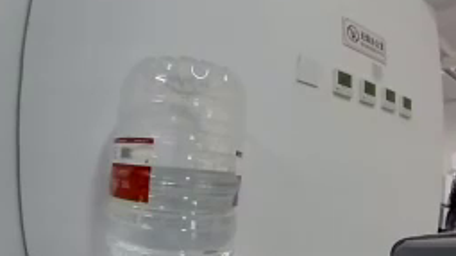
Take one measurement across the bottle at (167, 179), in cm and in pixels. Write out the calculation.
Real span ≈ 23.3 cm
Opposite edges: (109, 175), (241, 186)
Apparent span = sqrt((241 - 109)^2 + (186 - 175)^2) = 132 px
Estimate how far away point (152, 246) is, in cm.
41.6
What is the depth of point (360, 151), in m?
0.961
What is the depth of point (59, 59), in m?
0.542
